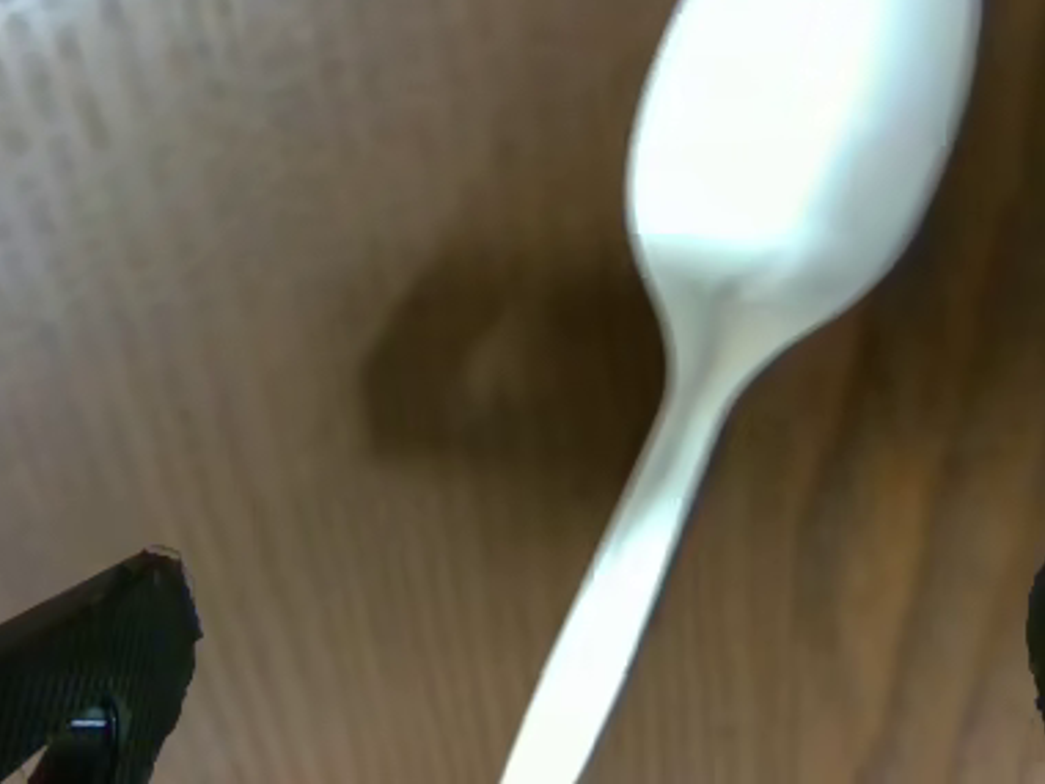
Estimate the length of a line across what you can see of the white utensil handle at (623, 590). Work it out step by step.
Real size ≈ 1.1 cm
Edge pixels: (587, 574), (652, 603)
Apparent size = √((652 - 587)² + (603 - 574)²) = 71 px
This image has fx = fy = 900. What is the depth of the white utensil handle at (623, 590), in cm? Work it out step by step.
Depth = focal length · real size / apparent size = 900 · 1.1 / 71 = 13.9 cm
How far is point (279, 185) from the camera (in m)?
0.105
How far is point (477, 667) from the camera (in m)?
0.140
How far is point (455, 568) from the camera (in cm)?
13.1
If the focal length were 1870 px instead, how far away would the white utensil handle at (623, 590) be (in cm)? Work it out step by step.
Depth = focal length · real size / apparent size = 1870 · 1.1 / 71 = 29.0 cm
